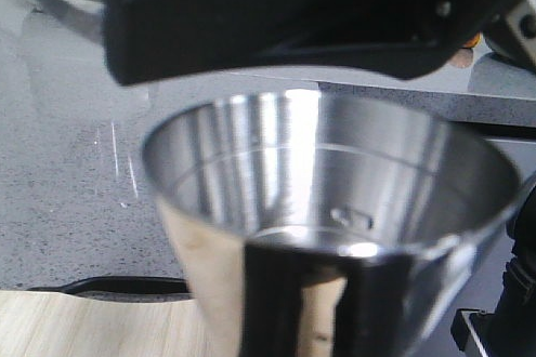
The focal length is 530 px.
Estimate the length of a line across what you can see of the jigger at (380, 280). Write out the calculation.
Physical span ≈ 4.2 cm
Endpoints: (207, 332), (484, 250)
Span in the image = √((484 - 207)² + (332 - 250)²) = 289 px
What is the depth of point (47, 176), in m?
0.414
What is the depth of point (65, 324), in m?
0.260
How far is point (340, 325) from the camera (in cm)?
6.5
